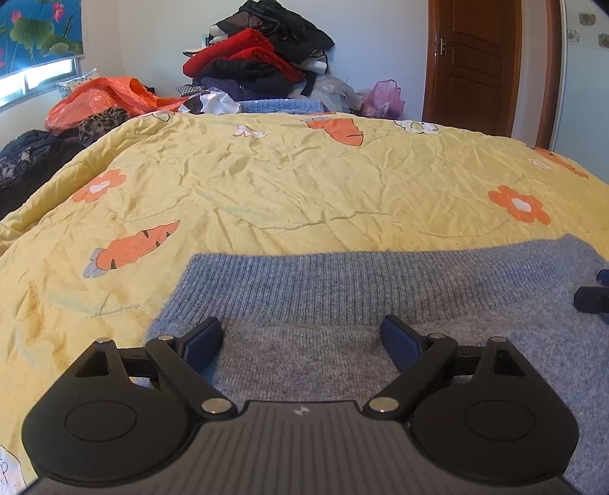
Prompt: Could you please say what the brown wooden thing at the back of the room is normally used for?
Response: Closing off a doorway

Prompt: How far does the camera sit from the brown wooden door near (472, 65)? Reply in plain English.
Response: The brown wooden door near (472, 65) sits 160.3 cm from the camera.

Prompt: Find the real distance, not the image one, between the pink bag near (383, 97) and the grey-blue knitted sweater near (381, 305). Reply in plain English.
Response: From the pink bag near (383, 97) to the grey-blue knitted sweater near (381, 305) it is 196.2 cm.

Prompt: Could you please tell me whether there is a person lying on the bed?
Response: No, nobody is there.

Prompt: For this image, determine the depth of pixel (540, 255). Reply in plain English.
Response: Along the camera's viewing axis, pixel (540, 255) is 18.4 cm out.

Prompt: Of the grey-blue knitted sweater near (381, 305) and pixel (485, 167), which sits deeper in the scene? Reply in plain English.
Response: Between the grey-blue knitted sweater near (381, 305) and pixel (485, 167), the one lying at greater depth is pixel (485, 167).

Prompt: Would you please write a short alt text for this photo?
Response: Gripper over a grey knit garment on a bed

